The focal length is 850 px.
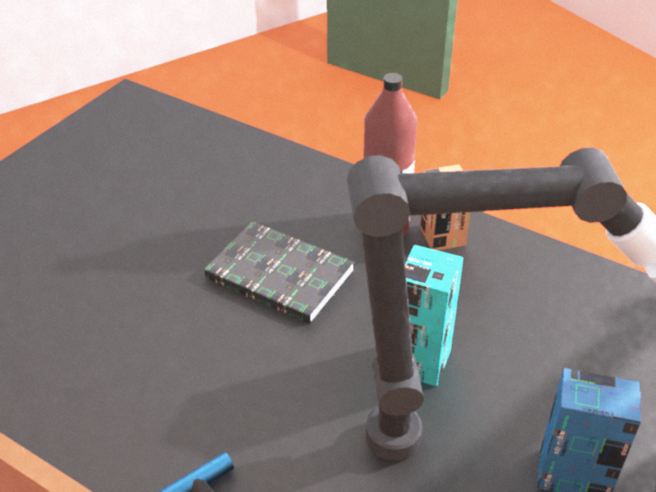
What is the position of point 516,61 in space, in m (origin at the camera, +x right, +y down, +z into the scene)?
(0.830, -0.816, 3.751)

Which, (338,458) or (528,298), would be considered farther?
(528,298)

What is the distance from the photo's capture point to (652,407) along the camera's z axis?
1258 mm

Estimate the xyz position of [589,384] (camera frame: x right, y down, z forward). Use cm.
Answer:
(32.6, 17.3, 106.2)

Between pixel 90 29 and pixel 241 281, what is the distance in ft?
7.89

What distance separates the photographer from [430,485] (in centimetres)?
116.4

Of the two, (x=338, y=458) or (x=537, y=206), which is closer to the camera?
(x=537, y=206)

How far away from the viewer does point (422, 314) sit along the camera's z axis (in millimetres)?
1197

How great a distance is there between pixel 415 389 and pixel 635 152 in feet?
8.08

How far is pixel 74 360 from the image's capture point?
1.33 meters

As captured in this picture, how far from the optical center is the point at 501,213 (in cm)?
299.0

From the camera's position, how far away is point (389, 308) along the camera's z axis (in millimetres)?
1002

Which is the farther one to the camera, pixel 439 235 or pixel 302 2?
pixel 302 2

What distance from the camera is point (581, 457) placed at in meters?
1.09

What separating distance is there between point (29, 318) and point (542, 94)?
266.8 centimetres

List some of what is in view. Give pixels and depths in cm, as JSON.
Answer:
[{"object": "box", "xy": [432, 307], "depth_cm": 118.1}]

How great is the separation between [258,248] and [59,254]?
0.36 meters

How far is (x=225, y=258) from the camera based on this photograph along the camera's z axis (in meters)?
1.47
